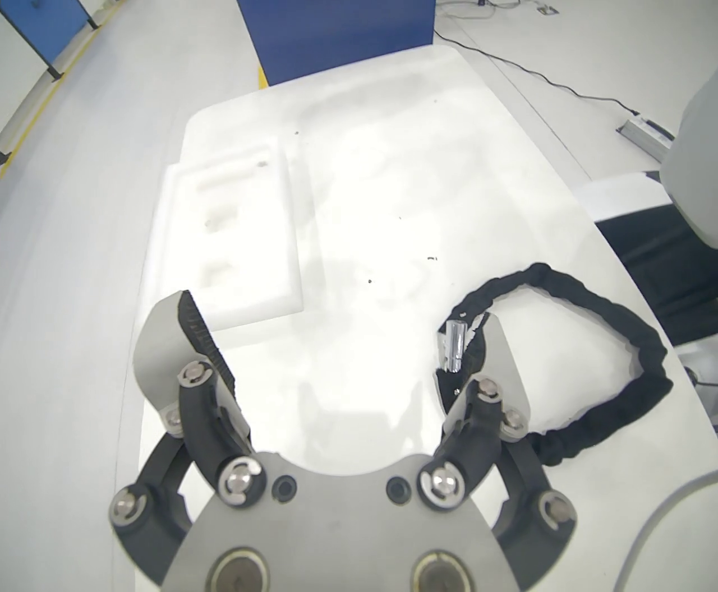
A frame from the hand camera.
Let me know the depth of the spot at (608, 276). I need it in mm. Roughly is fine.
Around 288 mm.
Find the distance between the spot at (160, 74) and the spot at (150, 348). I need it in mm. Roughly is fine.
3019 mm or so.
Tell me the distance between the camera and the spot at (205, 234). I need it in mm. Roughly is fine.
Close to 371 mm.
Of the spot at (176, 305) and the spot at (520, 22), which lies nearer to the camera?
That would be the spot at (176, 305).
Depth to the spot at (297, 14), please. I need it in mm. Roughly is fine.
I'd say 513 mm.
